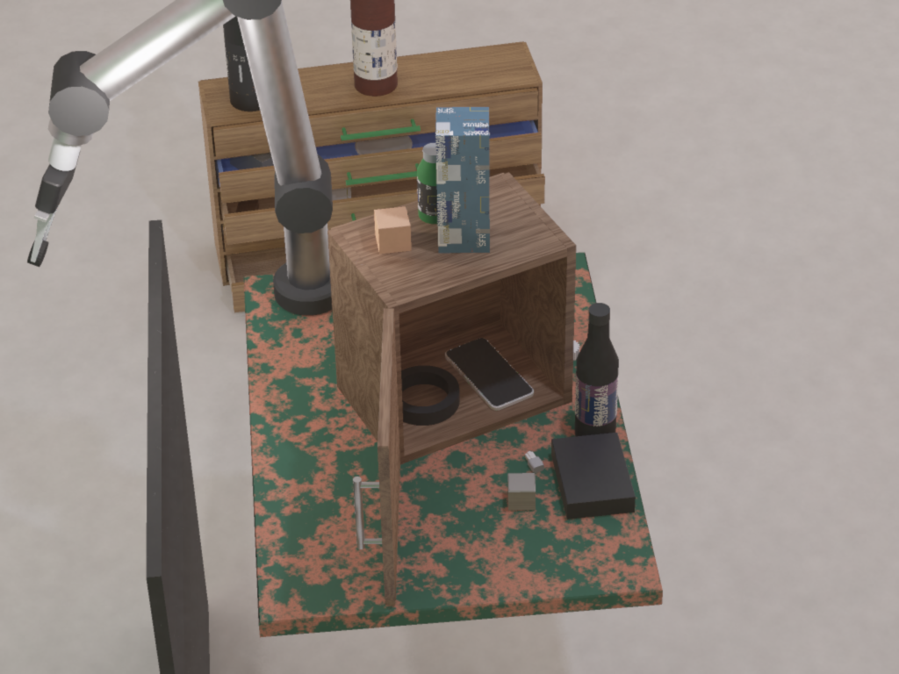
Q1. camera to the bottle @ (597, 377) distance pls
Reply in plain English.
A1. Looking through the camera, the bottle @ (597, 377) is about 3.20 m away.

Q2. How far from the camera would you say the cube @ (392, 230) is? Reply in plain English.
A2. Judging by eye, the cube @ (392, 230) is 3.14 m from the camera.

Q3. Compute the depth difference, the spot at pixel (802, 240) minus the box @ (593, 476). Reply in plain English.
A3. From the viewpoint, the spot at pixel (802, 240) is farther than the box @ (593, 476) by approximately 1.69 m.

